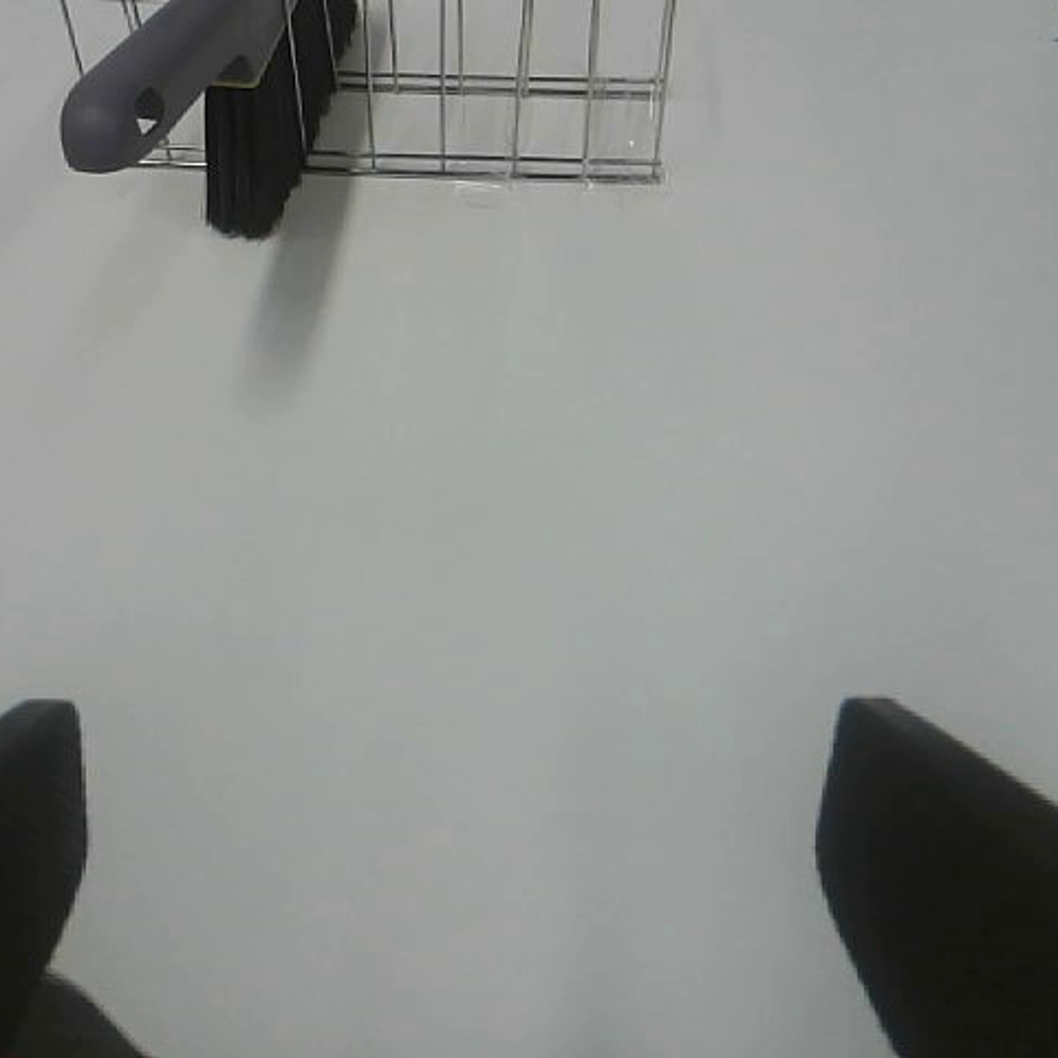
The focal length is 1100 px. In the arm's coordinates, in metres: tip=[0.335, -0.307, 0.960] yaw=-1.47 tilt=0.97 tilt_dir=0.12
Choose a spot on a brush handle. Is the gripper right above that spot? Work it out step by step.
Brush handle: pixel (190, 45)
Going straight down, the gripper lands: below the picture
Error right in the picture ≈ -0.097 m
Error up in the picture ≈ 0.335 m
Picture right, in the arm's axes = (cos(yaw), sin(yaw)) = (cos(-1.47), sin(-1.47)) = (0.101, -0.995)
Picture up, in the arm's axes = (-sin(yaw), cos(yaw)) = (0.995, 0.101)
Move = error right × picture right + error up × picture up = -0.097 × (0.101, -0.995) + 0.335 × (0.995, 0.101) = (0.324, 0.130) m
New position = tip + move = (0.335, -0.307) + (0.324, 0.130) = (0.659, -0.177) m
Distance to move = √(0.324² + 0.130²) = 0.349 m
Lined up (within 0.02 m)? 0.349 ≥ 0.02, so no
